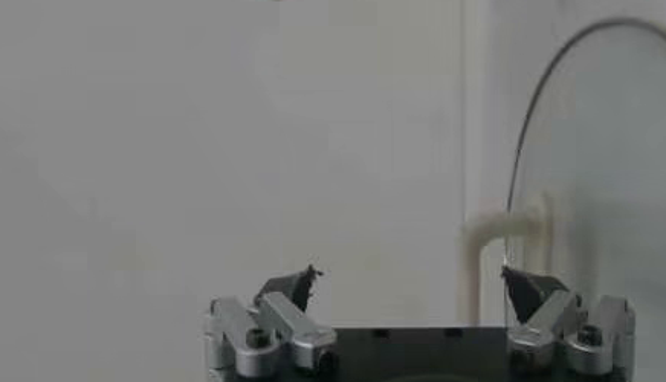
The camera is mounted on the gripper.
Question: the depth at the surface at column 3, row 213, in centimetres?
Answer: 60 cm

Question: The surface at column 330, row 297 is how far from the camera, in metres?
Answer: 0.61 m

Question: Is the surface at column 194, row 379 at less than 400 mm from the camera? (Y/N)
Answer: N

